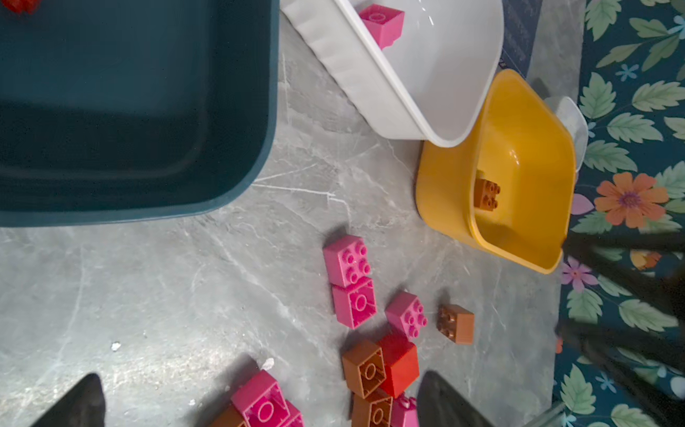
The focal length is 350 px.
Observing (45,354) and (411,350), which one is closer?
(45,354)

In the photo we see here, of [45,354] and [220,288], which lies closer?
[45,354]

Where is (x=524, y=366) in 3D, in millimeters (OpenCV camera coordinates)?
(272, 220, 634)

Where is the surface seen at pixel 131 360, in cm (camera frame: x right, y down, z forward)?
(-13.1, 8.6, 20.3)

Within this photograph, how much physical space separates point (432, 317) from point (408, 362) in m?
0.091

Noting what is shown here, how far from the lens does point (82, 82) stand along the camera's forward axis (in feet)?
0.539

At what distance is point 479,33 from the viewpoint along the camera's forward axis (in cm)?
35.3

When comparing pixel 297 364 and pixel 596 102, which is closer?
pixel 297 364

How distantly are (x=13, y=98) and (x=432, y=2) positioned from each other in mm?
359

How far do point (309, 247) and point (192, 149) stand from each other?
128mm

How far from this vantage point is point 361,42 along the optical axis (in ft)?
0.764

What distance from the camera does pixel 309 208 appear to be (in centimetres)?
29.5

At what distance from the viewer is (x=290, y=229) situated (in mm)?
282

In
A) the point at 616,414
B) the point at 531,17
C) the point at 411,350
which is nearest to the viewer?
the point at 411,350

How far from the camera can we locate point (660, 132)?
2.275ft

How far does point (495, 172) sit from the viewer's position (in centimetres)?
50.8

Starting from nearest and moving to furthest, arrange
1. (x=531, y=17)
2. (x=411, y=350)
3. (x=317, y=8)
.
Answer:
1. (x=317, y=8)
2. (x=411, y=350)
3. (x=531, y=17)

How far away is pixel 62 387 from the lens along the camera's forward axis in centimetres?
17.6

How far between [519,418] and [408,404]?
319 mm

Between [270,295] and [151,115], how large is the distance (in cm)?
15.3

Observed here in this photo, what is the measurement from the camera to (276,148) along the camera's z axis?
10.39 inches

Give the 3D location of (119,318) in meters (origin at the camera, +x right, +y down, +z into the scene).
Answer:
(-0.135, 0.060, 0.195)

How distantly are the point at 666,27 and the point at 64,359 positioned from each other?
0.919 meters
